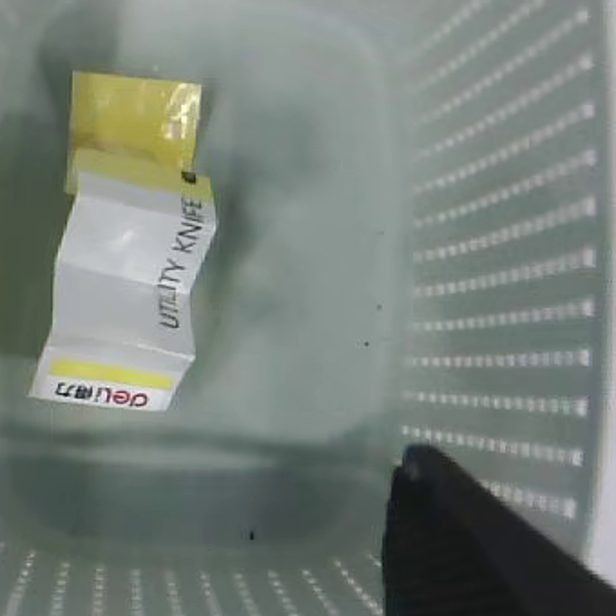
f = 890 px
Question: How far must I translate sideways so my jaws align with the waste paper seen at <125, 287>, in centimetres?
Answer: left 1.1 centimetres

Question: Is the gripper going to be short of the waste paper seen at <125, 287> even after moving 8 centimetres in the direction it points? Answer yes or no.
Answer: yes

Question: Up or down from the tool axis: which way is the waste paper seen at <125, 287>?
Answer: down

